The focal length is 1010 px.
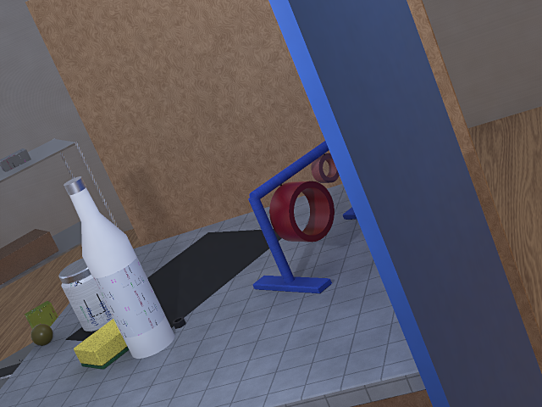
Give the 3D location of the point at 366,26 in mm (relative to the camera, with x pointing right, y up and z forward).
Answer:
(136, 251, 1440)

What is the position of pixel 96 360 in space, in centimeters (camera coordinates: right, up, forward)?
(-28.0, -25.3, 162.9)

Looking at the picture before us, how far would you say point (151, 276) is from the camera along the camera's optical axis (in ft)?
6.43

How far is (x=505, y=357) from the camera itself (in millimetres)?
1733

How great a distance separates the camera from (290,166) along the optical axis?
1634 mm

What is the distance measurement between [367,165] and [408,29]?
65.9 centimetres

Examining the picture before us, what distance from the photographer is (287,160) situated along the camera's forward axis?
2.24 m

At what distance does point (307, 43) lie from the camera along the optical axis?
110.7cm

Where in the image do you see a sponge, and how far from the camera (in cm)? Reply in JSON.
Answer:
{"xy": [102, 347], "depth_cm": 162.9}

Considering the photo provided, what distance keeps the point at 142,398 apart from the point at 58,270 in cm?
411.1

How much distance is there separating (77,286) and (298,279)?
408 mm

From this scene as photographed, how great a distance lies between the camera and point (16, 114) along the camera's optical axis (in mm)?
5538

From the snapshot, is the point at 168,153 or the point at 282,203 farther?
the point at 168,153

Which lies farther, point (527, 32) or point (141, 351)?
point (527, 32)

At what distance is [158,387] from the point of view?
1490mm

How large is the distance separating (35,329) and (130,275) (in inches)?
13.74

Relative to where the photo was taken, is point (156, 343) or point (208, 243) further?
point (208, 243)

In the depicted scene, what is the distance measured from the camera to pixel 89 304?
1.78m
